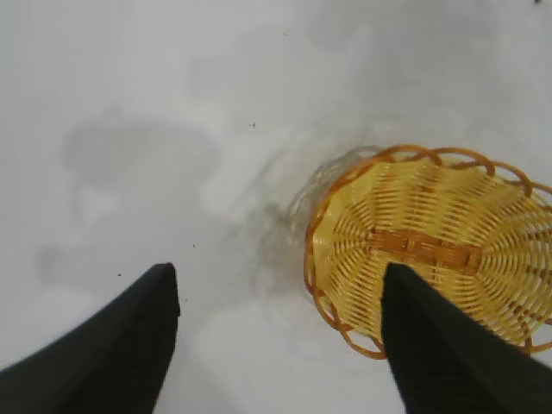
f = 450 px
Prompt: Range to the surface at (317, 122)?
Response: about 0.280 meters

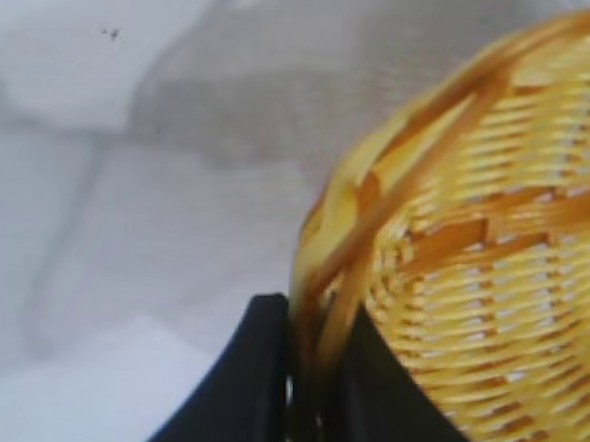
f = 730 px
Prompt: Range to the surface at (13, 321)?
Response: about 0.204 meters

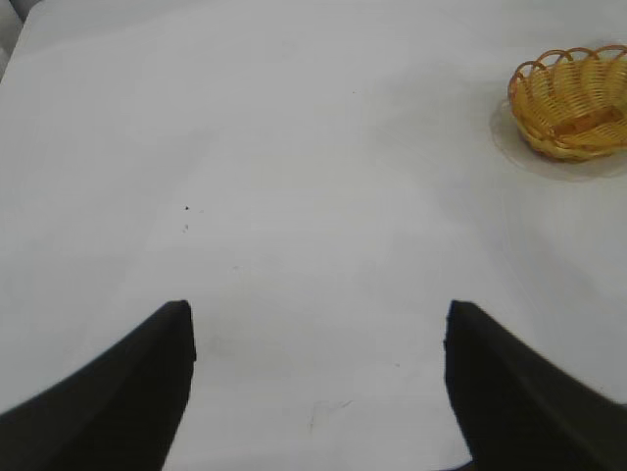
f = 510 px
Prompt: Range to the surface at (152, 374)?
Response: about 0.097 meters

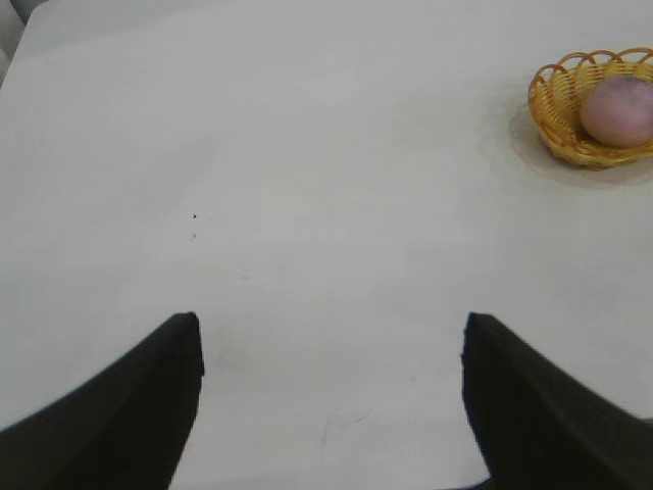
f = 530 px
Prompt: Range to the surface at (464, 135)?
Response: about 0.485 meters

